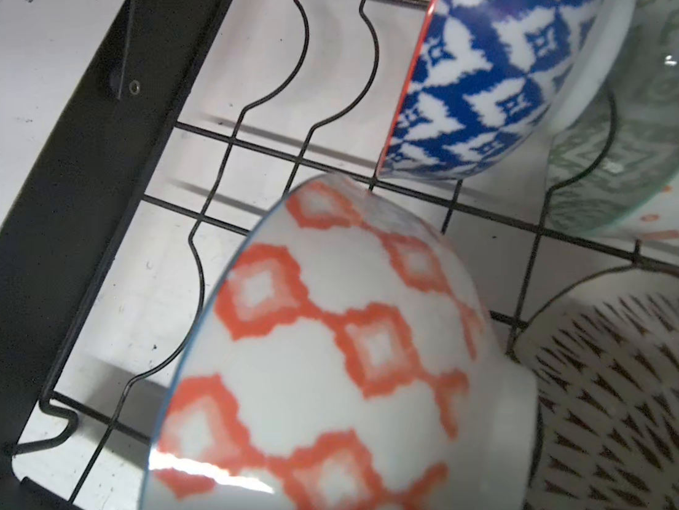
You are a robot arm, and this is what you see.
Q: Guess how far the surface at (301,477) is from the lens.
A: Roughly 6.2 cm.
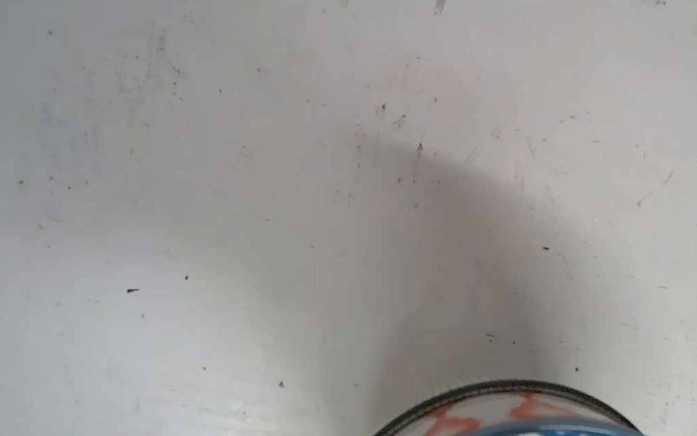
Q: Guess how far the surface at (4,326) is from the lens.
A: Roughly 18.5 cm.
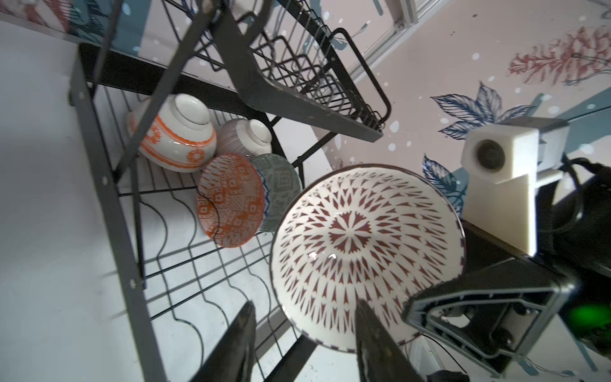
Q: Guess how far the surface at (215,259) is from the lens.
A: Roughly 30.4 cm.
